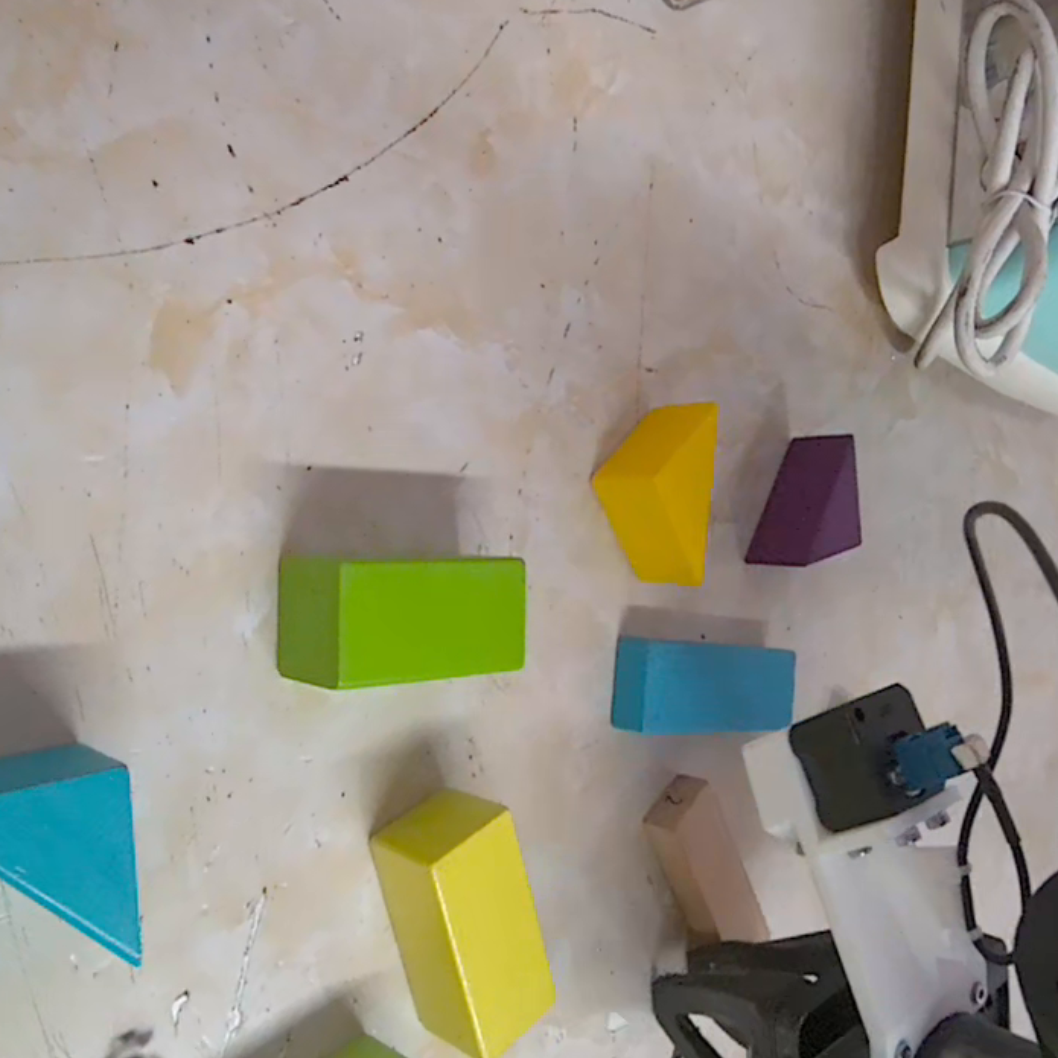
| distance camera to the light blue cube at pixel x=676, y=684 (millimeters) | 352 |
| the small yellow cube at pixel x=452, y=874 measured width (millimeters) | 39 |
| lens-to-small yellow cube at pixel x=452, y=874 distance (millimeters) | 267 |
